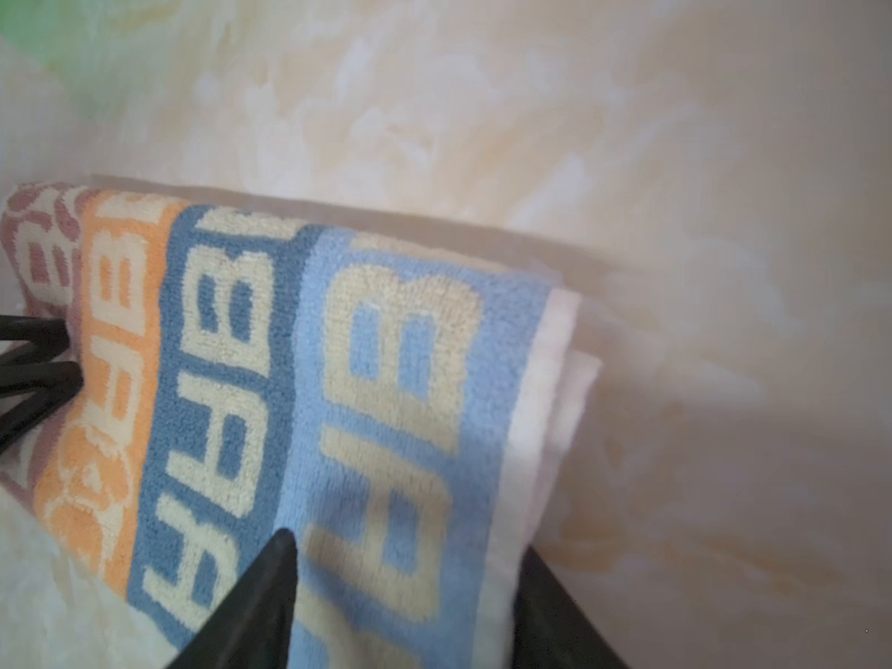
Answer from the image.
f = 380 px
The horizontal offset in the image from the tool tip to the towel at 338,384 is 0.013 m to the left.
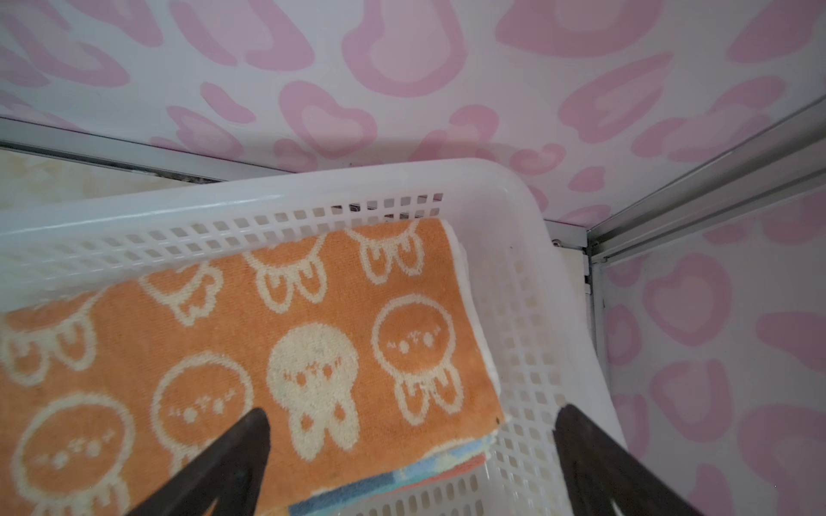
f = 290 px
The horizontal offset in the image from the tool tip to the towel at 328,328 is 0.046 m to the left.
